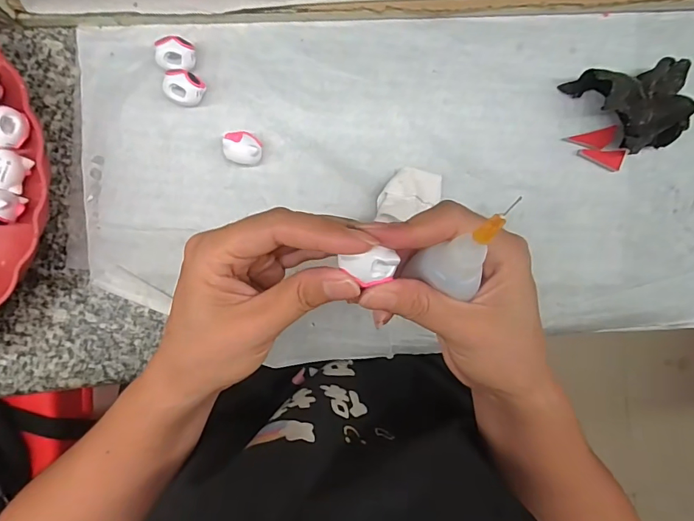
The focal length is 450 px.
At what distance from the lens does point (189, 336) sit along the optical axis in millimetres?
193

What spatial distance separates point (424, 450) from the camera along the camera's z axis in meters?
0.236

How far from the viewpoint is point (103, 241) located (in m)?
0.311

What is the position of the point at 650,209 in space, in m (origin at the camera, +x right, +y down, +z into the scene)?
(0.237, -0.039, 0.353)

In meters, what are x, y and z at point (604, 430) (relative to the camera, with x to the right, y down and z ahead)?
(0.756, 0.498, 1.308)

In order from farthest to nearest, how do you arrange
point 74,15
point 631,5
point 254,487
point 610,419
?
1. point 610,419
2. point 631,5
3. point 74,15
4. point 254,487

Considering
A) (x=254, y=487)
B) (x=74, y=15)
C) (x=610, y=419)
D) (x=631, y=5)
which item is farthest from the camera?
(x=610, y=419)

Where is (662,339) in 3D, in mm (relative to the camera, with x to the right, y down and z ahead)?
(853, 216, 1212)

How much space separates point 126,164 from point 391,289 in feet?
0.736

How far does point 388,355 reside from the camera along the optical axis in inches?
13.36

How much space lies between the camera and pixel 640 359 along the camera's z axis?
1221 millimetres

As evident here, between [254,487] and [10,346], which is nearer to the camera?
[254,487]

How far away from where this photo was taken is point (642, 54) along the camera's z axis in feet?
1.143

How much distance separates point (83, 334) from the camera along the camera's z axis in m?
0.317

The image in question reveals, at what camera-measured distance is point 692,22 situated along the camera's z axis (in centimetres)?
35.3

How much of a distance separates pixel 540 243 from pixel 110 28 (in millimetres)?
341

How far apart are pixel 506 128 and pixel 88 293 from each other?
32.5 cm

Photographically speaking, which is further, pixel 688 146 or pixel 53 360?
pixel 688 146

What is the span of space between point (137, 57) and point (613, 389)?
138.2 cm

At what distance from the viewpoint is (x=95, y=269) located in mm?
311

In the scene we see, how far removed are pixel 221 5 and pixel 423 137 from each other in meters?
0.162

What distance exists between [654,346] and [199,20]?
1365 millimetres
